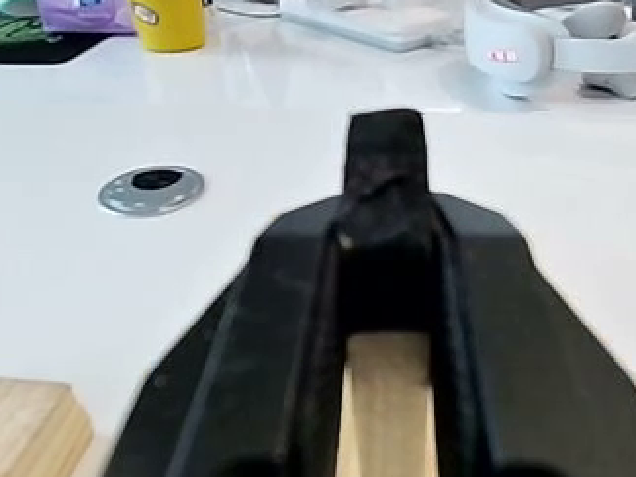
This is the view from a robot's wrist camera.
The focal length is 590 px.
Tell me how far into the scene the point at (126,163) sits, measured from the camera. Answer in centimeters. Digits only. 36.6
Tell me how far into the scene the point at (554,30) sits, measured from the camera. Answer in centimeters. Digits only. 40.6
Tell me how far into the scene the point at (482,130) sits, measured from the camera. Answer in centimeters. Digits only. 38.4
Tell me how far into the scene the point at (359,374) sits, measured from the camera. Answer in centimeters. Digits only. 8.8
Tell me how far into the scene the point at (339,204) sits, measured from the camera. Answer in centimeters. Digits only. 8.6
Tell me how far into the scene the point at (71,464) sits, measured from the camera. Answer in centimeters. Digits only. 18.9
